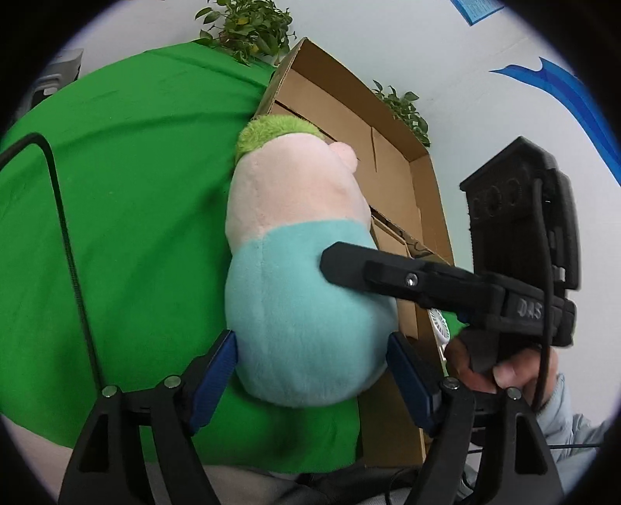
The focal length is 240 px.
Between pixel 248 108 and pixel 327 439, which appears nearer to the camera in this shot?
pixel 327 439

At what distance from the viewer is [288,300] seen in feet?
0.346

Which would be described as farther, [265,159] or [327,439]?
[327,439]

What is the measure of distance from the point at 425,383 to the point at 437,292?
0.034 m

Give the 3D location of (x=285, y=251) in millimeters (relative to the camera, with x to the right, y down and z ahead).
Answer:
(-13, -8, 112)

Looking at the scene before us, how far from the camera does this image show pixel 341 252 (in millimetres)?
103

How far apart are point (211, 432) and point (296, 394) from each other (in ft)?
0.224

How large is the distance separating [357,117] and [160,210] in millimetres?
499

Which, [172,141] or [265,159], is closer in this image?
[265,159]

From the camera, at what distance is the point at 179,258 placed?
16.1 centimetres

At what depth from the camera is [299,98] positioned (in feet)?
1.142

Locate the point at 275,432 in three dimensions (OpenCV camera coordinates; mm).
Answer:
(-26, 114, 138)

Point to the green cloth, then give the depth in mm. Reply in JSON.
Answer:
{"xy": [116, 232], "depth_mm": 131}

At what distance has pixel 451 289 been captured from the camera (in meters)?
0.076

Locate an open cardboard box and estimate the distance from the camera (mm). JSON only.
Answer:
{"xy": [388, 166], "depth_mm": 506}

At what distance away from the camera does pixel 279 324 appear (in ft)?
0.344

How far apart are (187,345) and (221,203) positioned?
14.0 centimetres

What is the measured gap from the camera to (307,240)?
113 mm

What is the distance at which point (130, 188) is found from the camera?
0.154 meters

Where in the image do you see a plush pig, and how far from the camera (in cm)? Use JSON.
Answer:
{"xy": [294, 248], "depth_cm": 11.2}
